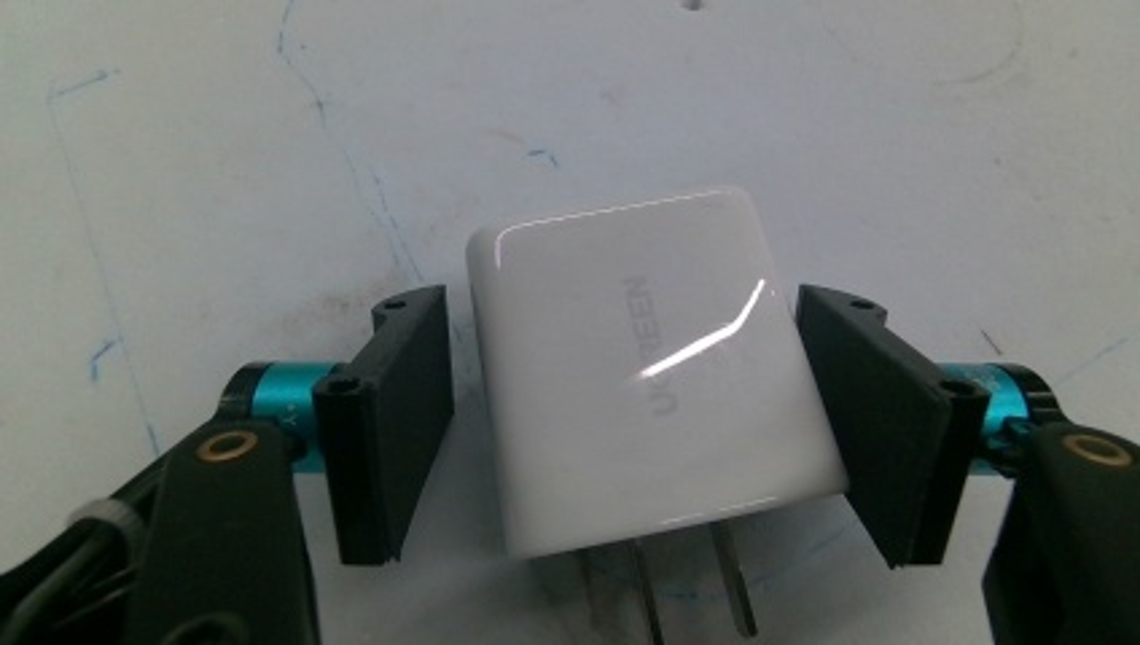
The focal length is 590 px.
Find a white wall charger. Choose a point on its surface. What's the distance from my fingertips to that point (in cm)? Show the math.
Where the fingertips would meet: at (620, 361), depth ~ 11.4 cm
White wall charger: at (662, 434), depth ~ 7.9 cm
Forward = object depth - fingertip depth = 7.9 - 11.4 = -3.5 cm
Right of the fingertips ~ 0.3 cm
Down from the fingertips ~ 0.8 cm
Distance = sqrt(forward**2 + right**2 + down**2) = sqrt((-3.5)**2 + 0.3**2 + 0.8**2) = 3.6 cm
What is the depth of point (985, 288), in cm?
11.4
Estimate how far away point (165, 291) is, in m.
0.113
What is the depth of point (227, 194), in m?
0.121
